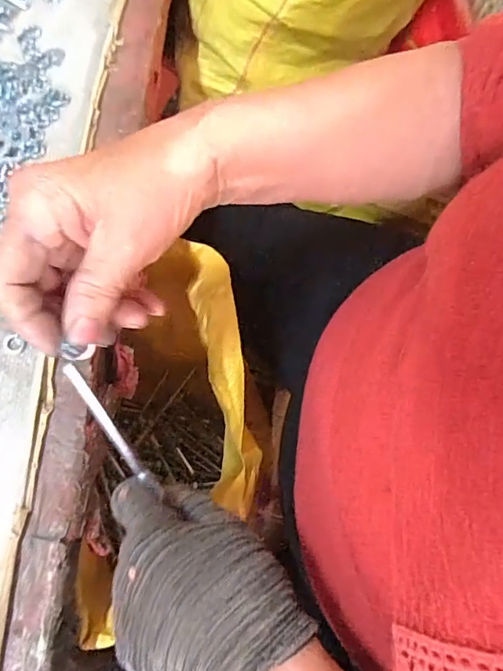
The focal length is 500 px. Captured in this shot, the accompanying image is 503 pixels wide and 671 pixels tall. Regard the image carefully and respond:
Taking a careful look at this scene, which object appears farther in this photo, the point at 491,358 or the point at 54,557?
the point at 54,557

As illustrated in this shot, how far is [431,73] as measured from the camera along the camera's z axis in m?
0.305

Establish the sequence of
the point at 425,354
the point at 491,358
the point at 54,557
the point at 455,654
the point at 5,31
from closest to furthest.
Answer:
1. the point at 455,654
2. the point at 491,358
3. the point at 425,354
4. the point at 54,557
5. the point at 5,31

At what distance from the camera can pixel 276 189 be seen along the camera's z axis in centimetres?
30.0

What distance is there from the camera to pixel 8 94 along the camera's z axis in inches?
15.52

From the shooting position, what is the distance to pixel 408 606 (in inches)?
7.86

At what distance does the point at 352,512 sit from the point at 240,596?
7.9 cm

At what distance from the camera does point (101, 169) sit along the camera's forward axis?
0.738ft

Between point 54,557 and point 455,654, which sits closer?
point 455,654

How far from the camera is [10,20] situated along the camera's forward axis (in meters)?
0.417

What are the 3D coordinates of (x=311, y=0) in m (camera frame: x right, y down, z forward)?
(0.052, -0.295, 0.458)

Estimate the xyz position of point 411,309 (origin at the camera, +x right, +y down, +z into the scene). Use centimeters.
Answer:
(8.6, -1.3, 27.2)

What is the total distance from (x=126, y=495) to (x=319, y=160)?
22.1 cm

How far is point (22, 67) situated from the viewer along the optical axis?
1.327ft

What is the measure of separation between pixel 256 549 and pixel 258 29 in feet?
1.535

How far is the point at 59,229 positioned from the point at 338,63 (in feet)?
1.406

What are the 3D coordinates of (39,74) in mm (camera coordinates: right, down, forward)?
(-171, -207, 404)

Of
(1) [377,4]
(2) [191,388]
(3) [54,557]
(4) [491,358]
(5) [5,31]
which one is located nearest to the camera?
(4) [491,358]

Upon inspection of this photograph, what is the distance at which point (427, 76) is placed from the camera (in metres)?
0.304

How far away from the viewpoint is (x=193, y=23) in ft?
1.703

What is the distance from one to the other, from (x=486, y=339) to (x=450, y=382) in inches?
0.95

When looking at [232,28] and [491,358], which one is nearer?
[491,358]

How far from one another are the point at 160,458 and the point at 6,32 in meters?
0.474
